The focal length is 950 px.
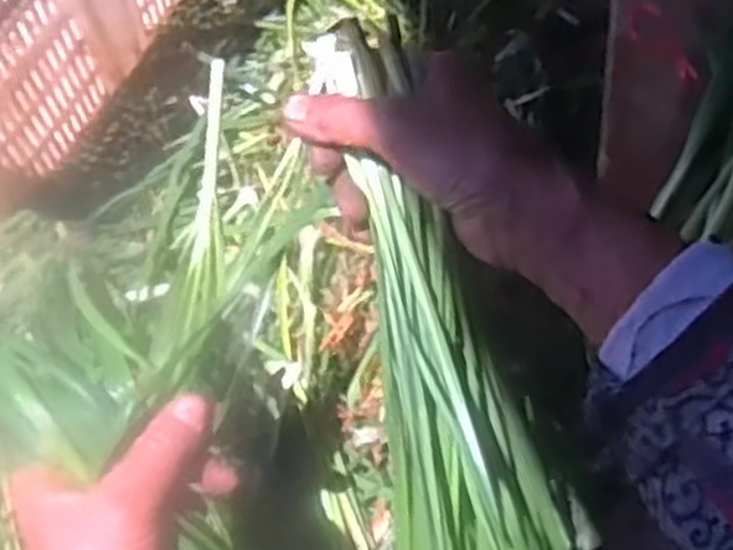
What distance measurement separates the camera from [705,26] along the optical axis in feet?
2.195

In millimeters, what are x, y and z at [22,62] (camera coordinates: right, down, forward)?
(-277, -171, 792)

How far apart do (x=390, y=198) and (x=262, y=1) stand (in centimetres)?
62.9

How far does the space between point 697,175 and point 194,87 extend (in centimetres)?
52.0

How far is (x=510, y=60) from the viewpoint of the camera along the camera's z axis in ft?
3.089

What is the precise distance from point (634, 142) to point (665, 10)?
0.118m

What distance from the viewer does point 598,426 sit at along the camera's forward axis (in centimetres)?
37.8

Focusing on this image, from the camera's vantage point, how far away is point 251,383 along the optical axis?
66.0 cm

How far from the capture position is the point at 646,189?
0.611 metres

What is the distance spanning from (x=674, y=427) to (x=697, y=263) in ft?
0.206

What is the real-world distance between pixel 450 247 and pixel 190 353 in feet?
0.416

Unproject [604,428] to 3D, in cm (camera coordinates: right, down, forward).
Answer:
(9.7, 6.3, 37.9)

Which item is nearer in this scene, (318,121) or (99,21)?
(318,121)

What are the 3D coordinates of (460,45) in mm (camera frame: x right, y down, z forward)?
(96, -229, 954)

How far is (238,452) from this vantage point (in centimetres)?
64.6

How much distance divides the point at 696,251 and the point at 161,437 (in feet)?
0.774

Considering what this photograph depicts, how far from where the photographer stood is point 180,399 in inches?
16.84

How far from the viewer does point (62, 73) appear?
86.1 cm

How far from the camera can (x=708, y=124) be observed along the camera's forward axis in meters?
0.615
